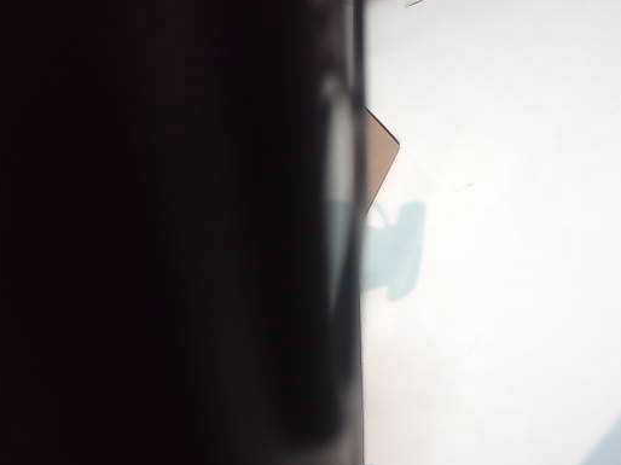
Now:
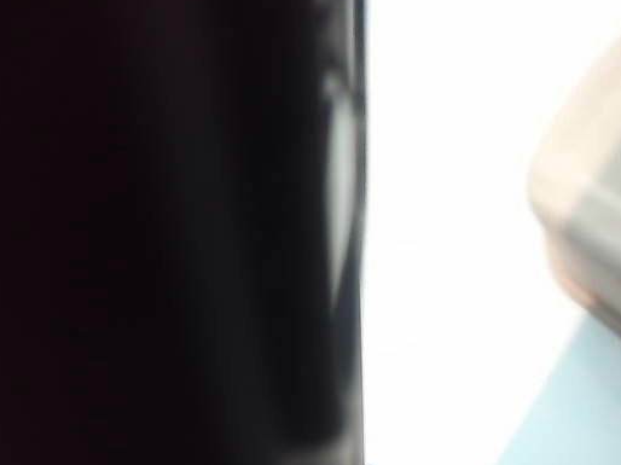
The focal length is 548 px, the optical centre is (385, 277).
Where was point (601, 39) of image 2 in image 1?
out of view
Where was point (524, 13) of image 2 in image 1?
out of view
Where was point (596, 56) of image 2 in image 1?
out of view
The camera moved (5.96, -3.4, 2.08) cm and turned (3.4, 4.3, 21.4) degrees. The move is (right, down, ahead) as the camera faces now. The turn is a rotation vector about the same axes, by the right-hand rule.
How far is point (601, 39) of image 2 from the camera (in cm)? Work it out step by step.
Match in image 1: out of view, so can't triangulate
Depth by eye ≈ 24.8 cm
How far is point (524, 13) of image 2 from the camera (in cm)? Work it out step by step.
Match in image 1: out of view, so can't triangulate
Depth by eye ≈ 29.1 cm
